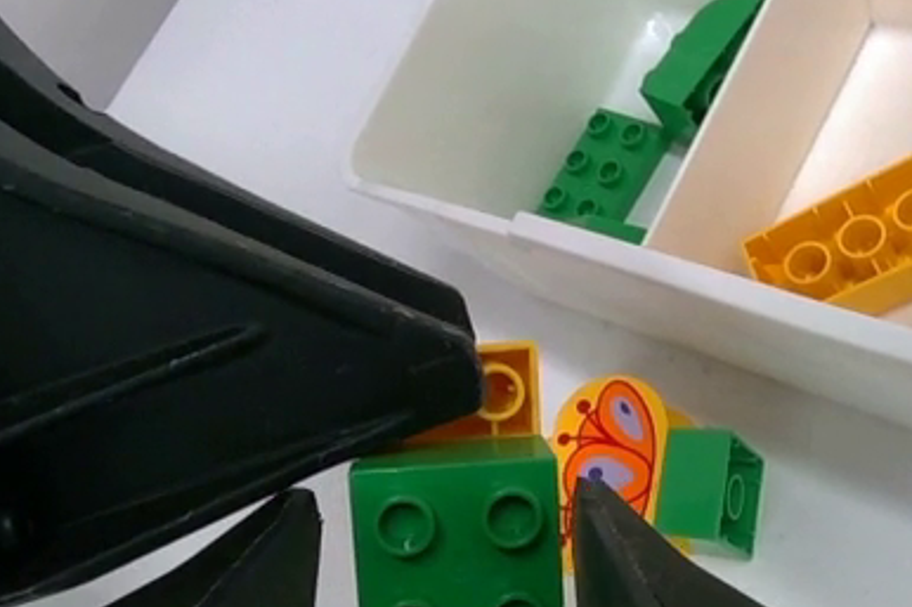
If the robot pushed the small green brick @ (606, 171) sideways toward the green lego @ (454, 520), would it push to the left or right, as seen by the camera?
Left.
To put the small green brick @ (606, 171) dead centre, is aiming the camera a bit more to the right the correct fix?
Yes.
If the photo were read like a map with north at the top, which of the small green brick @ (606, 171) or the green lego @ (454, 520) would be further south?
The green lego.
